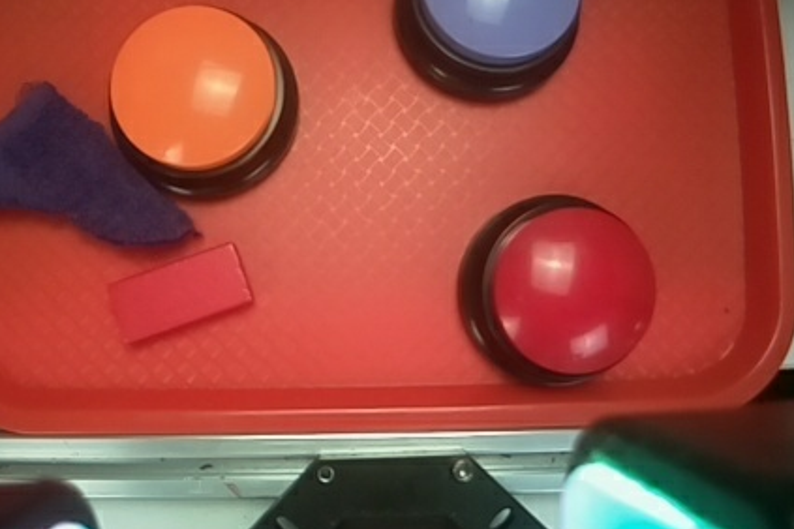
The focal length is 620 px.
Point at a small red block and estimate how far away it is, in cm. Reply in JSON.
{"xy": [192, 289], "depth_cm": 29.1}
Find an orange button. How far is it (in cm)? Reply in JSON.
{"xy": [192, 77], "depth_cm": 26.7}
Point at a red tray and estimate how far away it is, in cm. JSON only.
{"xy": [659, 124], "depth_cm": 30.1}
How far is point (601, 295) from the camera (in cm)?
26.0
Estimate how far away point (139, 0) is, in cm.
30.4
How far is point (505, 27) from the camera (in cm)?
27.1
